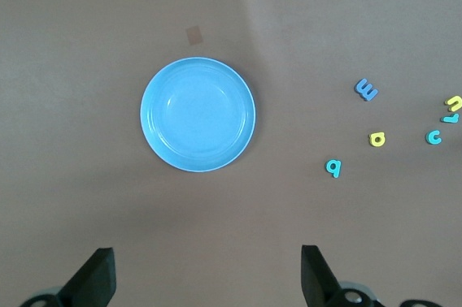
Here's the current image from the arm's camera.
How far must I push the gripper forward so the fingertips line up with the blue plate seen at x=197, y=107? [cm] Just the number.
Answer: 40.1
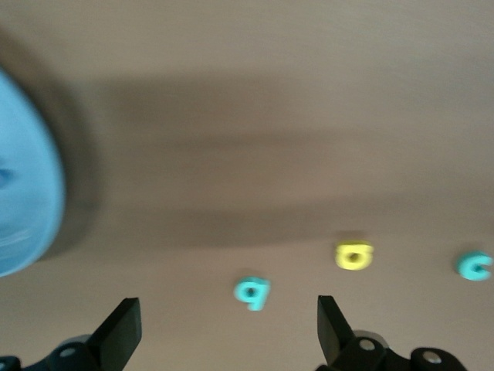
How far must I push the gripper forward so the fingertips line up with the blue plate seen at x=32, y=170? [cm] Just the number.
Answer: 5.9
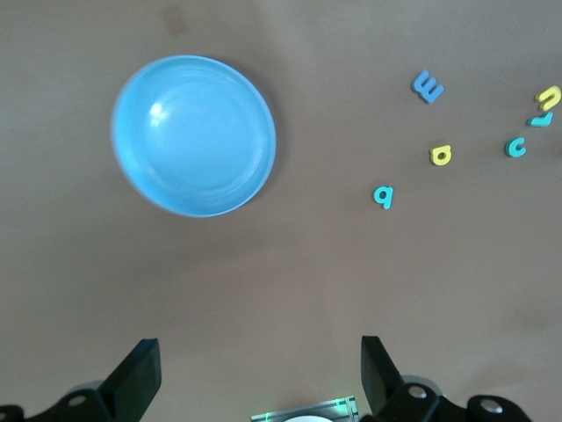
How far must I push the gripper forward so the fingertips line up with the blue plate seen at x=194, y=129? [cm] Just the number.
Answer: 28.3
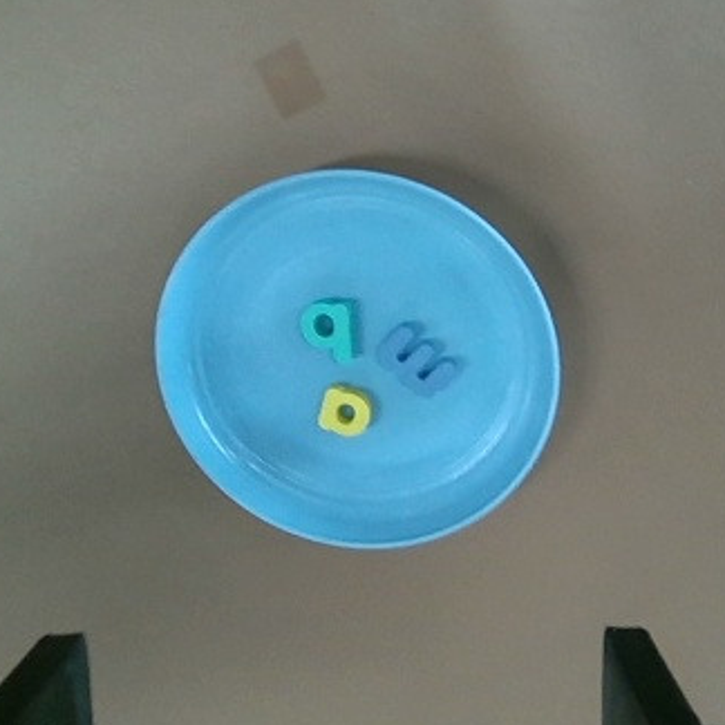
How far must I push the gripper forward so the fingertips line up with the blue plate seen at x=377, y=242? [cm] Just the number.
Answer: 26.0
